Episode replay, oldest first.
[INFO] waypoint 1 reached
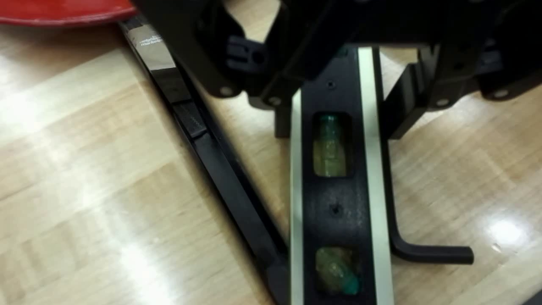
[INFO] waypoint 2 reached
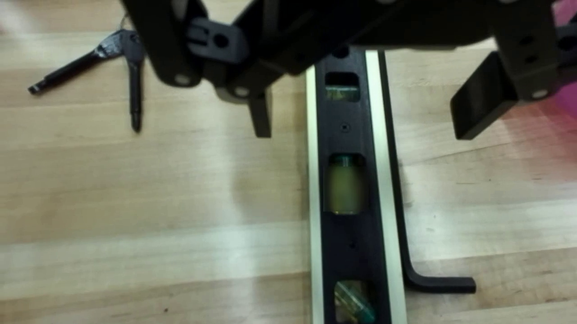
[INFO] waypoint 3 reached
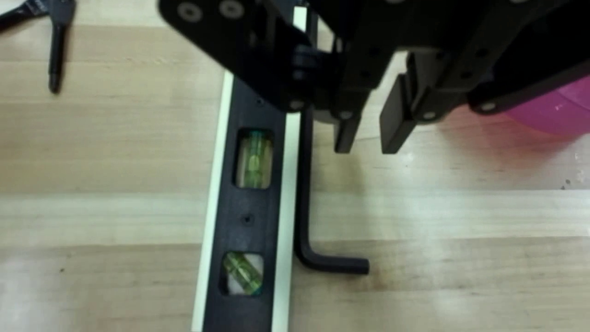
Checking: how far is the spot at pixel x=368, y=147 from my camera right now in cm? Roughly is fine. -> 20
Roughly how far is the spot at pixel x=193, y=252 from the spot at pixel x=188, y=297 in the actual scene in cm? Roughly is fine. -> 2
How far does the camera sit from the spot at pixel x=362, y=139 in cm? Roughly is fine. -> 20
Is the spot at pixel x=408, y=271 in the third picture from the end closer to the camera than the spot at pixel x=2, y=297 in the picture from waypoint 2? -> Yes.
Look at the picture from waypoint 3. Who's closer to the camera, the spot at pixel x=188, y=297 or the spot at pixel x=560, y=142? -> spot at pixel x=188, y=297
